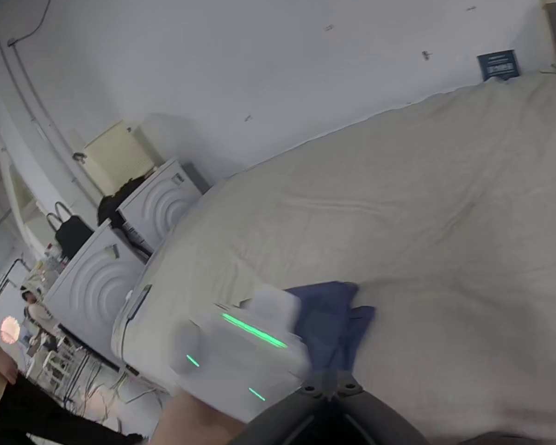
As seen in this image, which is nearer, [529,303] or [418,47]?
[529,303]

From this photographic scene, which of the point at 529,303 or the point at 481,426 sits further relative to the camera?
the point at 529,303

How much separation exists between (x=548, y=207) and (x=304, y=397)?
442 millimetres

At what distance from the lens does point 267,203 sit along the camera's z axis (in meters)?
0.865

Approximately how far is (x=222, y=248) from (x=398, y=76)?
104.5 centimetres

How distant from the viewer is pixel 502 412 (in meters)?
0.137

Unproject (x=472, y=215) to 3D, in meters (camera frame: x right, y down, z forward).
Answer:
(0.307, -0.022, 0.341)

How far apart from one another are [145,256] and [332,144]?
1269 millimetres

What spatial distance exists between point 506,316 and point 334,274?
28.2cm

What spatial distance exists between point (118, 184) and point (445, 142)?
1.852 meters

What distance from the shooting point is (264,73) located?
49.97 inches

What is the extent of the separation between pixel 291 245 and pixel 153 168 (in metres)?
1.665

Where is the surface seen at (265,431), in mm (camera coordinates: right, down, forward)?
(-7, 59, 60)

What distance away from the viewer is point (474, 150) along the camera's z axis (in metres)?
0.455

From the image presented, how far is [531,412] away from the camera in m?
0.116

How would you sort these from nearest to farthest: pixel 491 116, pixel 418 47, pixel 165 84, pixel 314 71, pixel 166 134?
pixel 491 116 → pixel 418 47 → pixel 314 71 → pixel 165 84 → pixel 166 134

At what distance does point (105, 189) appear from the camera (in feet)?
5.380

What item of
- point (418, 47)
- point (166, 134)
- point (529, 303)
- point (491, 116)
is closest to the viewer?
point (529, 303)

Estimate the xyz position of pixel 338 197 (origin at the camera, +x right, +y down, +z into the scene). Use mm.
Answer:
(145, -64, 626)

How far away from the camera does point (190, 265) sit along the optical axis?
888 mm

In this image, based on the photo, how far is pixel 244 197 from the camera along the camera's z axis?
1.077 m

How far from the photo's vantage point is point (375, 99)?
1126mm

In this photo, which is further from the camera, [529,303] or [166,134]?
[166,134]
